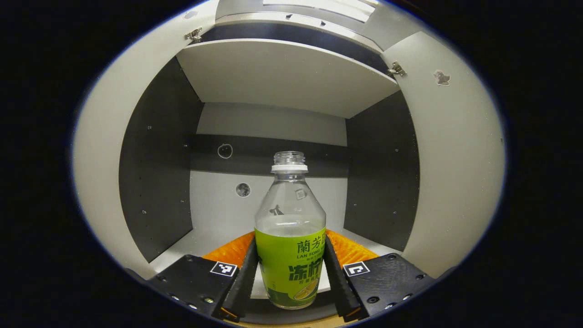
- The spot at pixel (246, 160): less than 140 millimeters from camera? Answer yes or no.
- no
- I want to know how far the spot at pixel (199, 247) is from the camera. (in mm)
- Estimated at 235 millimeters.
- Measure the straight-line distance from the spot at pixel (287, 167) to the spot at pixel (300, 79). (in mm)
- 261 millimeters or so.
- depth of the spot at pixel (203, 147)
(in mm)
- 332 millimeters.
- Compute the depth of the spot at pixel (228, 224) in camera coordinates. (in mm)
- Close to 344 millimeters.
